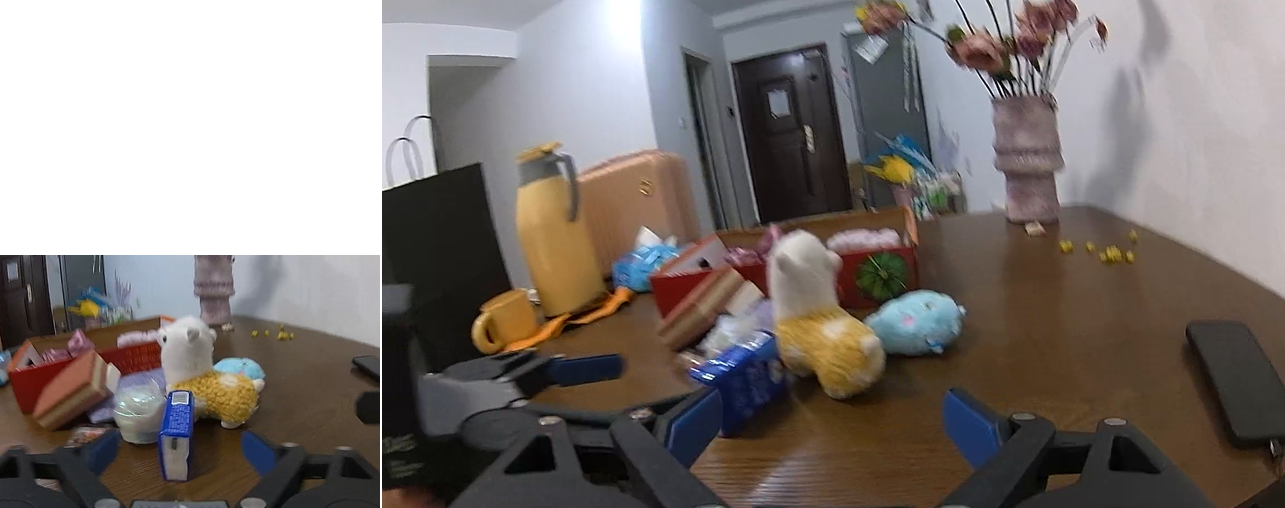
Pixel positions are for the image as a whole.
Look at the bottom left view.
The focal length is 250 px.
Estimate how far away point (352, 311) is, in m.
0.58
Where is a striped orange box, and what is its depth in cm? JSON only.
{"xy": [72, 393], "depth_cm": 26.1}
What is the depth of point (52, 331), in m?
4.33
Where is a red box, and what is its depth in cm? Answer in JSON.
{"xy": [132, 356], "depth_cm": 37.0}
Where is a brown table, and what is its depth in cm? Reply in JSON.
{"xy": [299, 382], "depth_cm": 37.3}
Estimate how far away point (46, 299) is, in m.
4.10
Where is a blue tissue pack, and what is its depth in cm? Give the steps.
Pixel: (177, 435)
Edge pixels: (158, 433), (191, 437)
Size in the image = sqrt((191 - 158)^2 + (437 - 433)^2) = 33 px
Real size ≈ 2.6 cm
Depth = focal length * real size / size in the image = 250 * 2.6 / 33 = 19.7 cm
